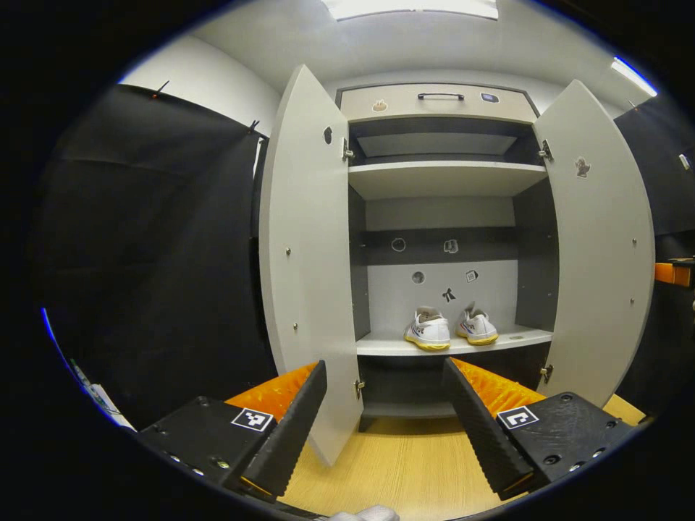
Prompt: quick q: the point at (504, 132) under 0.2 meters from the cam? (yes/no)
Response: No

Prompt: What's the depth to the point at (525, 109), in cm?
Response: 30.7 centimeters

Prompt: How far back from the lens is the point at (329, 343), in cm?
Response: 34.5 centimeters

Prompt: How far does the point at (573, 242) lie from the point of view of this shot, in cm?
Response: 28.2 centimeters

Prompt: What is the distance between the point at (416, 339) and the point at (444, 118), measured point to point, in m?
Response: 0.565 meters

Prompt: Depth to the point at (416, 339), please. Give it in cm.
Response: 44.9 centimeters

